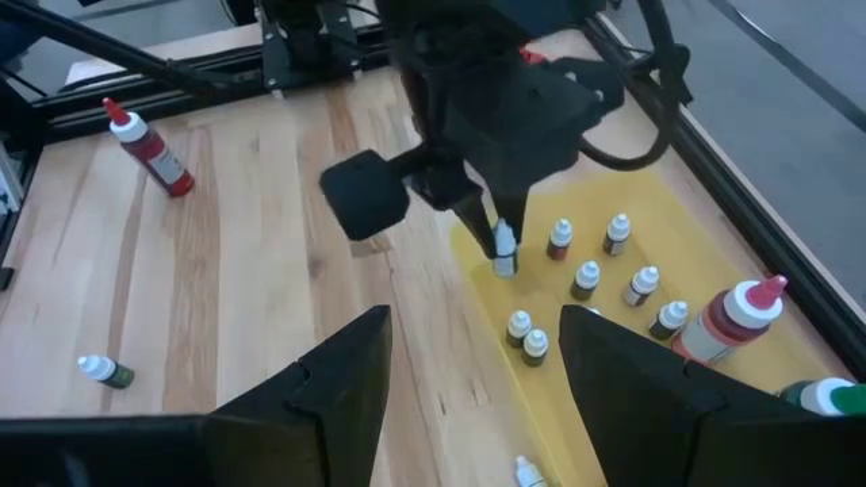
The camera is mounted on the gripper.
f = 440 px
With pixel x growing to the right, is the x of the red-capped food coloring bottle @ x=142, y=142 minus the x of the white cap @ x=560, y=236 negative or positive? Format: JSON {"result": "negative"}
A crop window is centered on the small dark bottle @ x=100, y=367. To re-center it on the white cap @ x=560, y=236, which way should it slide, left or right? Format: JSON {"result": "right"}
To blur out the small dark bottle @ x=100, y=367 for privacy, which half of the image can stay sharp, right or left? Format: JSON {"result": "right"}
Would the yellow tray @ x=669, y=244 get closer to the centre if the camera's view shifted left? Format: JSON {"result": "no"}
